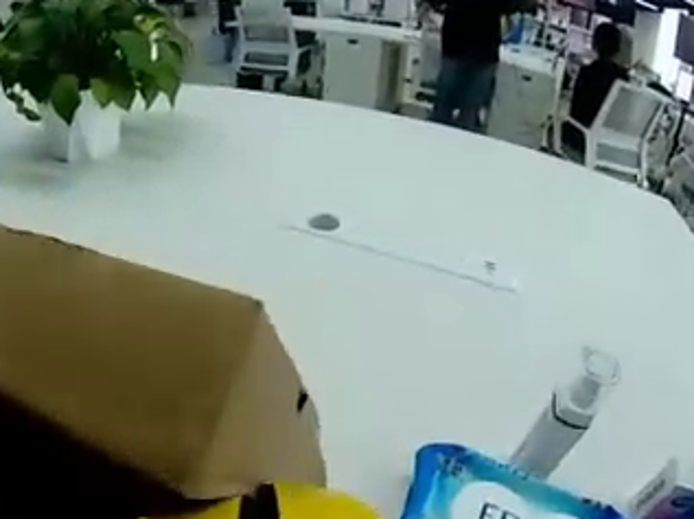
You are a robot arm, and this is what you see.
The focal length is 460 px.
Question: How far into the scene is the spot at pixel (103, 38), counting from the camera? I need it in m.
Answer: The spot at pixel (103, 38) sits about 0.572 m away.

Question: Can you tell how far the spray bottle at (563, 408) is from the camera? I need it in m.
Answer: 0.253 m, roughly.

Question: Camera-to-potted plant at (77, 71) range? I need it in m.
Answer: I'd say 0.564 m.

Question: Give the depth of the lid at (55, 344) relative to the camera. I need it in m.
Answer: I'd say 0.087 m.

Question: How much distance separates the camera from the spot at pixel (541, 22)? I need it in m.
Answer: 4.273 m or so.

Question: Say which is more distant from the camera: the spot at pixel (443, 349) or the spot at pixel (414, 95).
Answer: The spot at pixel (414, 95) is the farther one.

